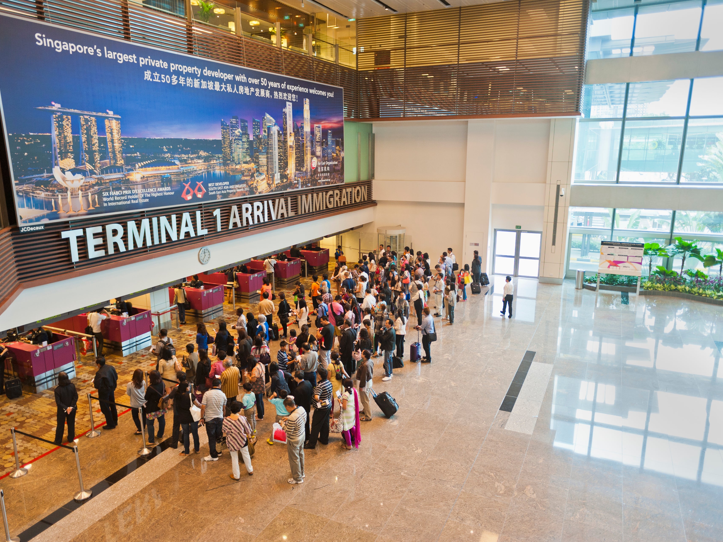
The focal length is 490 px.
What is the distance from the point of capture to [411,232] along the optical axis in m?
21.9

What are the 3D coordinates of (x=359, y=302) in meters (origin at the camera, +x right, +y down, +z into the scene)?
(-0.08, 0.89, 13.95)

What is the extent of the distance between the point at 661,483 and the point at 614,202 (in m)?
13.6

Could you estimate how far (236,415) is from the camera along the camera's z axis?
690 cm

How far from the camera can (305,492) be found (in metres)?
7.00

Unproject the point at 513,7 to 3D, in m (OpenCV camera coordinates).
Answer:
(5.43, -9.48, 17.85)

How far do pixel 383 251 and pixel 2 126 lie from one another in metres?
12.3

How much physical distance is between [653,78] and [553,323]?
969 centimetres

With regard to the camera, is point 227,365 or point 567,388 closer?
point 227,365

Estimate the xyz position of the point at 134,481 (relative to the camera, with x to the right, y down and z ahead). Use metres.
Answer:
(-3.39, 3.13, 7.18)

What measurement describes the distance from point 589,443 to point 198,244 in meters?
9.33

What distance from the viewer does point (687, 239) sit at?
18.8m

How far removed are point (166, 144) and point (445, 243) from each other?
13.3m

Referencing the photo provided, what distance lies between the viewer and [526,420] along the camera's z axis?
908 cm

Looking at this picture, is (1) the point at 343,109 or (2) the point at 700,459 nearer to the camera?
(2) the point at 700,459

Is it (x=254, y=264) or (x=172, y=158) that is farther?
(x=254, y=264)

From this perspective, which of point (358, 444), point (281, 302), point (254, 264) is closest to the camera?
point (358, 444)

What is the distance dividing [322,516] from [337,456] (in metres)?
1.41

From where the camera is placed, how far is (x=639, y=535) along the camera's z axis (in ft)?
20.7

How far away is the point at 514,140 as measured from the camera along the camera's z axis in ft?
64.0

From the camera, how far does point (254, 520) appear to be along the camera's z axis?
6421mm

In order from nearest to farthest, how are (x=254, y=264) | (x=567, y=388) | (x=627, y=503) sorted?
(x=627, y=503) < (x=567, y=388) < (x=254, y=264)

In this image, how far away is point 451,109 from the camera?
18935 millimetres
